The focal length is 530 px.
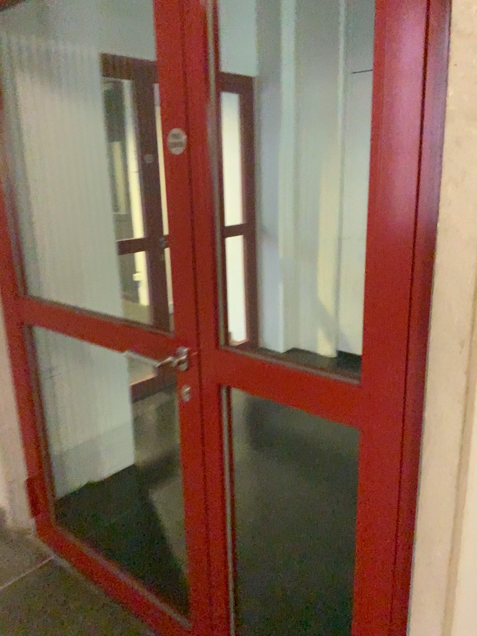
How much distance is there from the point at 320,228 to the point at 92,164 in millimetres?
2168

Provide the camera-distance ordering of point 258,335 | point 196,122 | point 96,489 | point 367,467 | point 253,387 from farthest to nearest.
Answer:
point 258,335
point 96,489
point 253,387
point 196,122
point 367,467

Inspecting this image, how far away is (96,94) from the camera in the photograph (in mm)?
2404

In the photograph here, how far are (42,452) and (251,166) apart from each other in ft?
9.20

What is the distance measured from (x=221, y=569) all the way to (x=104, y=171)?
1.78 m

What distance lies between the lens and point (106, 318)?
1.65 metres

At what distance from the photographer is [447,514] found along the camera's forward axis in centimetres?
90

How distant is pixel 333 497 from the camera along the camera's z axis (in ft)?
8.28

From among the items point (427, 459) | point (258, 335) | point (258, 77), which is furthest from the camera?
point (258, 335)

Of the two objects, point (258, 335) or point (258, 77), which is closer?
point (258, 77)

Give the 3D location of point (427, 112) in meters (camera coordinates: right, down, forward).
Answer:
(0.31, -0.33, 0.88)

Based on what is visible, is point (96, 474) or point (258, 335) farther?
point (258, 335)

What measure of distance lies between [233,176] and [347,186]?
91 centimetres

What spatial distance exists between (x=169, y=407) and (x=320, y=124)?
7.67 feet

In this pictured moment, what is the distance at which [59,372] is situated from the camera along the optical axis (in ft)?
8.16

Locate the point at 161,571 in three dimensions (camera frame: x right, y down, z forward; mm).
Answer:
(-302, 1035, 2098)

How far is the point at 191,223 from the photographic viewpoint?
1.24m

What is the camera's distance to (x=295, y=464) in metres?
2.81

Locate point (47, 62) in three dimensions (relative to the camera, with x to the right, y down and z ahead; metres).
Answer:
(-0.79, -1.03, 2.19)

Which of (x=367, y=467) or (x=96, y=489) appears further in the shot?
(x=96, y=489)

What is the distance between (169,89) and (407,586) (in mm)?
1174

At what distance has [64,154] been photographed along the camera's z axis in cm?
232

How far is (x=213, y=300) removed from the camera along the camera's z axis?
1.28 meters
